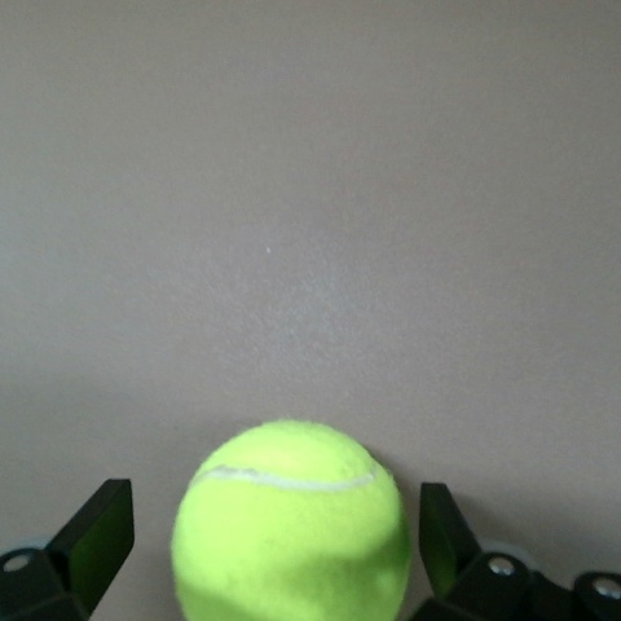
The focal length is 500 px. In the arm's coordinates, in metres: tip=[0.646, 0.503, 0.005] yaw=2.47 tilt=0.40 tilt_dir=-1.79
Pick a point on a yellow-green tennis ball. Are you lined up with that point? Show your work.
Yellow-green tennis ball: at (291, 531)
Going straight down, the gripper lands at: (280, 494)
Gap right in the image ≈ 0.012 m
Gap up in the image ≈ -0.005 m
Image right, in the arm's axes = (cos(yaw), sin(yaw)) = (cos(2.47), sin(2.47)) = (-0.783, 0.622)
Image up, in the arm's axes = (-sin(yaw), cos(yaw)) = (-0.622, -0.783)
Move = gap right × image right + gap up × image up = 0.012 × (-0.783, 0.622) + (-0.005) × (-0.622, -0.783) = (-0.006, 0.011) m
New position = tip + move = (0.646, 0.503) + (-0.006, 0.011) = (0.640, 0.514) m
Length of the move = √((-0.006)² + 0.011²) = 0.013 m
Lined up (within 0.02 m)? 0.013 < 0.02, so yes
